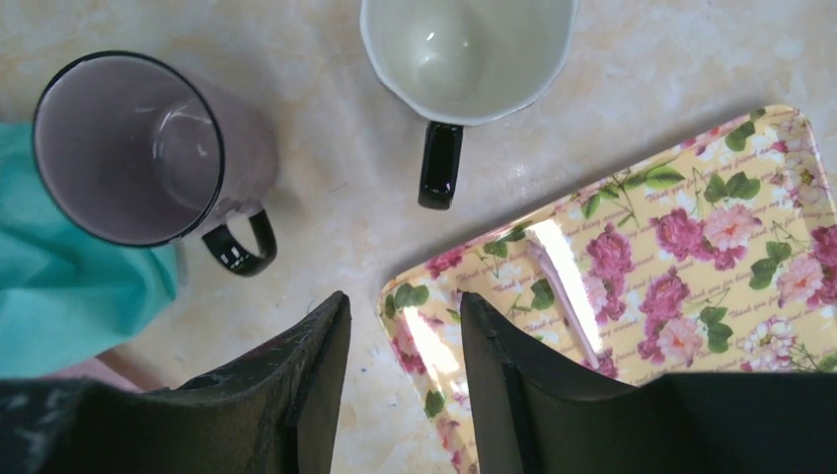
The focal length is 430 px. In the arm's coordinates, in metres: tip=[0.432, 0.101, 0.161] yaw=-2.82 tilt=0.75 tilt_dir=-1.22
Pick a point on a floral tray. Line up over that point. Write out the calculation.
Floral tray: at (702, 231)
Going straight down, the gripper lands at: (416, 246)
Error right in the image ≈ 0.191 m
Error up in the image ≈ 0.011 m
Image right, in the arm's axes = (cos(yaw), sin(yaw)) = (cos(-2.82), sin(-2.82)) = (-0.949, -0.316)
Image up, in the arm's axes = (-sin(yaw), cos(yaw)) = (0.316, -0.949)
Move = error right * image right + error up * image up = 0.191 * (-0.949, -0.316) + 0.011 * (0.316, -0.949) = (-0.178, -0.071) m
Target = tip + move = (0.432, 0.101) + (-0.178, -0.071) = (0.254, 0.030) m
Distance to move = sqrt((-0.178)^2 + (-0.071)^2) = 0.192 m
Lined up before moving (within 0.02 m)? 0.192 >= 0.02, so no
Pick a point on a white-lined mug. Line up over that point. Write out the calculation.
White-lined mug: at (466, 54)
Going straight down, the gripper lands at: (416, 246)
Error right in the image ≈ 0.031 m
Error up in the image ≈ 0.121 m
Image right, in the arm's axes = (cos(yaw), sin(yaw)) = (cos(-2.82), sin(-2.82)) = (-0.949, -0.316)
Image up, in the arm's axes = (-sin(yaw), cos(yaw)) = (0.316, -0.949)
Move = error right * image right + error up * image up = 0.031 * (-0.949, -0.316) + 0.121 * (0.316, -0.949) = (0.009, -0.125) m
Target = tip + move = (0.432, 0.101) + (0.009, -0.125) = (0.441, -0.024) m
Distance to move = sqrt(0.009^2 + (-0.125)^2) = 0.125 m
Lined up before moving (within 0.02 m)? 0.125 >= 0.02, so no
